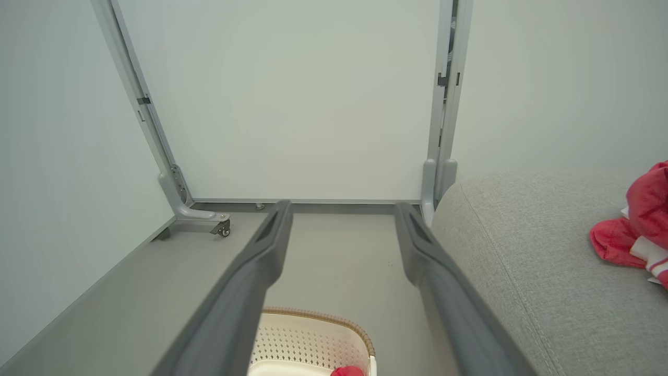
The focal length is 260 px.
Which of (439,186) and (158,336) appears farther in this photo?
(439,186)

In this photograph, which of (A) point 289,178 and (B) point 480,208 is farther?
(A) point 289,178

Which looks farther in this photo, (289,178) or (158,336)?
(289,178)

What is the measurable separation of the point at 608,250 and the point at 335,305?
0.547 meters

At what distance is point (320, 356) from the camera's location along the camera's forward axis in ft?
1.642

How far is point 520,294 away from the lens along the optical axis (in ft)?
0.904

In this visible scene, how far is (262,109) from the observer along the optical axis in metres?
0.851

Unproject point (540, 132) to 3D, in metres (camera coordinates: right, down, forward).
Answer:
(0.620, -0.167, 0.746)

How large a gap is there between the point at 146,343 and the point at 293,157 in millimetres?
663

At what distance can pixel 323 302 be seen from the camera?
0.671m

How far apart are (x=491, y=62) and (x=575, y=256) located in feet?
1.991

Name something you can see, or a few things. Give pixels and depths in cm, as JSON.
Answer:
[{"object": "seat", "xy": [521, 272], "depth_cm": 29.3}]

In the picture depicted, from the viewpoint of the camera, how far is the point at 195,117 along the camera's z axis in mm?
899

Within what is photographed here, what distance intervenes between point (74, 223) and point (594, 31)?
1415 mm

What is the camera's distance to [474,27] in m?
0.657

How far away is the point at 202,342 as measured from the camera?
0.056m

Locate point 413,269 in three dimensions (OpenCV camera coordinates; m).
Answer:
(0.027, 0.027, 0.085)

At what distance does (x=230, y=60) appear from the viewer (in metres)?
0.789
